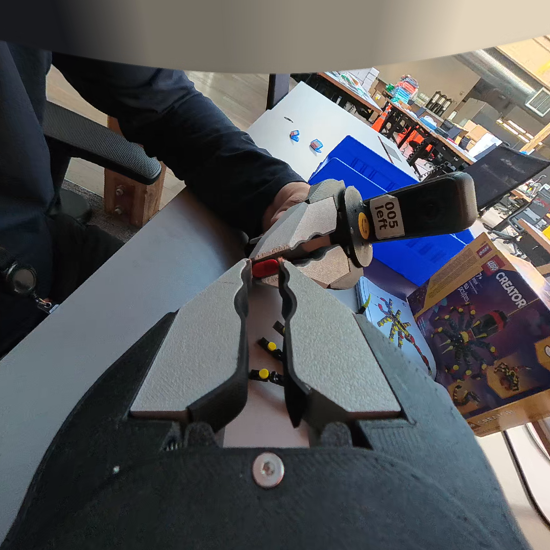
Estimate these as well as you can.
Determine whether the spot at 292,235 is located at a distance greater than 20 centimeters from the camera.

No.

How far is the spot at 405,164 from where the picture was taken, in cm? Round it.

151 centimeters.

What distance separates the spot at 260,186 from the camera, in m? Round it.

0.30 meters.

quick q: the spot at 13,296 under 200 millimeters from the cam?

No.

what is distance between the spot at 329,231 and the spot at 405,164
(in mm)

1566 millimeters.

